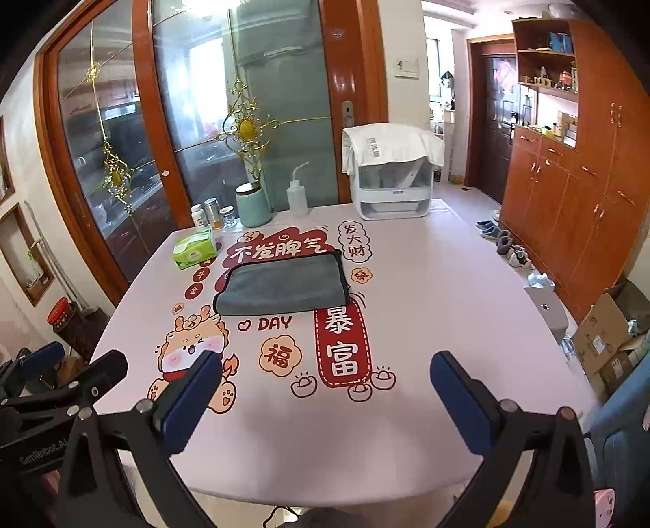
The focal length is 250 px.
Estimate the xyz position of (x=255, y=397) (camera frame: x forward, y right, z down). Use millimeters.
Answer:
(372, -119, 199)

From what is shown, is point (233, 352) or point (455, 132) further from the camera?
point (455, 132)

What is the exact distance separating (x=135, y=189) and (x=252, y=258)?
2.447 ft

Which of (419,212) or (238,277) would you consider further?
(419,212)

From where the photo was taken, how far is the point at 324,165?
2.730 ft

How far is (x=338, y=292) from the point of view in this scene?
1.680ft

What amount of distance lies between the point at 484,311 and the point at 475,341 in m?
0.09

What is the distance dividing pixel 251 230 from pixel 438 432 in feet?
2.54

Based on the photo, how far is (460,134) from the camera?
8.401 feet

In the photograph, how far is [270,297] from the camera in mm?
528

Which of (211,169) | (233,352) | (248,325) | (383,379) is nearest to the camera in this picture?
(383,379)

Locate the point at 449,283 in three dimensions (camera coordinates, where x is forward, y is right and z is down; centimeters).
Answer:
(52.8, 28.6, 0.9)

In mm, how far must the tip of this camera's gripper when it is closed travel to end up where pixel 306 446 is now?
276

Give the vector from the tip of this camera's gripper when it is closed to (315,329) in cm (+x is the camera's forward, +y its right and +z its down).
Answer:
(34.6, -2.1, 6.0)

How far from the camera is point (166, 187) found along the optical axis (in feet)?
2.58

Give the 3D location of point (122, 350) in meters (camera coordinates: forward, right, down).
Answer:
(0.451, -0.515, 0.179)

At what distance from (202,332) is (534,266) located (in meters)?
2.25

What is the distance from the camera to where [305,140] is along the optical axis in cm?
76.6

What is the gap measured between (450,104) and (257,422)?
11.874 feet

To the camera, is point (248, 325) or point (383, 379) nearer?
point (383, 379)

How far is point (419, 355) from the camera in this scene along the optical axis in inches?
15.90

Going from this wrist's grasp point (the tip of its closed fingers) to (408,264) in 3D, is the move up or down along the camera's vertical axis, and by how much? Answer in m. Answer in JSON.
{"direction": "up", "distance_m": 0.074}

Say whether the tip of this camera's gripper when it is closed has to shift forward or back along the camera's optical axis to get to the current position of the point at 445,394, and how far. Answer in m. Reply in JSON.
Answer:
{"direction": "back", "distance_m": 0.039}

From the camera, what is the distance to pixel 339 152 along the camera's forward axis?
2.599 feet

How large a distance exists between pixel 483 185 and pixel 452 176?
490 mm

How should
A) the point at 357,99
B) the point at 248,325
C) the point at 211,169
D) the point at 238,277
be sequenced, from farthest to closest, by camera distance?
1. the point at 211,169
2. the point at 357,99
3. the point at 238,277
4. the point at 248,325

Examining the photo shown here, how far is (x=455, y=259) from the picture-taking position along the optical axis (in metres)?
0.59
